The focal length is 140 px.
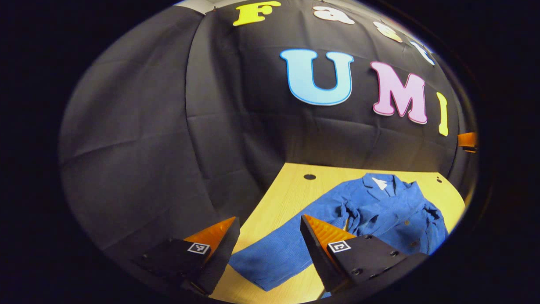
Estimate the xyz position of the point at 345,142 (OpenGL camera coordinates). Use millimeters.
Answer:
(365, 54, -607)

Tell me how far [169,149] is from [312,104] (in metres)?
0.671

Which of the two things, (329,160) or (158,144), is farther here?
(329,160)

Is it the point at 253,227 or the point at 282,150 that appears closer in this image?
the point at 253,227

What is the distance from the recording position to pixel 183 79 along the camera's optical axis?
50.6cm

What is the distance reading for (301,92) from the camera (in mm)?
563

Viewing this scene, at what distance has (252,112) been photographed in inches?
26.78

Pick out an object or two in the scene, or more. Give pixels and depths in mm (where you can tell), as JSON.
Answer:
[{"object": "blue garment", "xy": [382, 211]}, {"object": "sleeve", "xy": [276, 259], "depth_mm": 197}, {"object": "counter", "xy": [285, 189], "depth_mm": 479}]

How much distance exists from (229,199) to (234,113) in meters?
0.560

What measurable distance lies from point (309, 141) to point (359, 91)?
14.70 inches

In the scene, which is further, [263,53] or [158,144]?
[263,53]

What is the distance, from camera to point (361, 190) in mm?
415

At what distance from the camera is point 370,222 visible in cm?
24.5

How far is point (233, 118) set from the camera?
0.693 m

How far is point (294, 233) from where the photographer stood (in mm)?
268

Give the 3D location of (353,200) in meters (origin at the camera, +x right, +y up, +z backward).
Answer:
(0.271, -0.178, -0.372)

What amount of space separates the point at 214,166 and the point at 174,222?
1.299 feet

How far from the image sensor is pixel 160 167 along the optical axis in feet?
1.486
